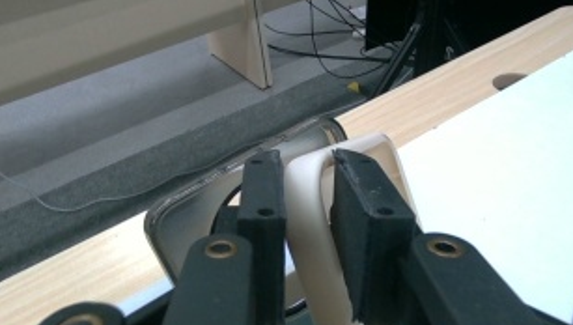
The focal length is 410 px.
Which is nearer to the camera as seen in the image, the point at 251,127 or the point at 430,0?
the point at 430,0

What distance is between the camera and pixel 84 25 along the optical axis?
4.297ft

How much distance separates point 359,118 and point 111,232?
26.9 centimetres

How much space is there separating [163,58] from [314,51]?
0.847 meters

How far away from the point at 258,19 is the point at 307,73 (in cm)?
37.0

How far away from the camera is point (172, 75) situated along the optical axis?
204.7cm

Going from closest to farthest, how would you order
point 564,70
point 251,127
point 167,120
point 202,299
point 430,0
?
point 202,299 < point 564,70 < point 430,0 < point 251,127 < point 167,120

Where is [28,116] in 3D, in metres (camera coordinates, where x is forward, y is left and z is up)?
(1.894, 1.241, 0.220)

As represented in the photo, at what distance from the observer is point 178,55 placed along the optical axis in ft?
7.366

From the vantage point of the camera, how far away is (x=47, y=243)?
4.062 ft

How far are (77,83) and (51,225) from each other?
3.561 ft

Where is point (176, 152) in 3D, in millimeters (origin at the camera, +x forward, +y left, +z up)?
(1534, 422, 40)

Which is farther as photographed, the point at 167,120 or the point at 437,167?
the point at 167,120

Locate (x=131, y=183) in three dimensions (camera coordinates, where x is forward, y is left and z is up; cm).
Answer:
(142.1, 55.1, -7.6)

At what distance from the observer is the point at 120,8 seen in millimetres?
1341

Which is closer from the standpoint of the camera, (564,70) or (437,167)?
(437,167)

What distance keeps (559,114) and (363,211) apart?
0.374 meters

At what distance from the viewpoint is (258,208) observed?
0.080 metres

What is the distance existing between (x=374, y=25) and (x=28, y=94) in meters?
1.250

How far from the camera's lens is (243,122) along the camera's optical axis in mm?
1636

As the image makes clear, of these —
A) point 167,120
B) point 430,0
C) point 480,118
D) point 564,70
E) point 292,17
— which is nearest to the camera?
point 480,118

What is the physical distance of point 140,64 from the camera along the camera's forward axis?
2203mm

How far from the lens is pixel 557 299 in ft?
0.777
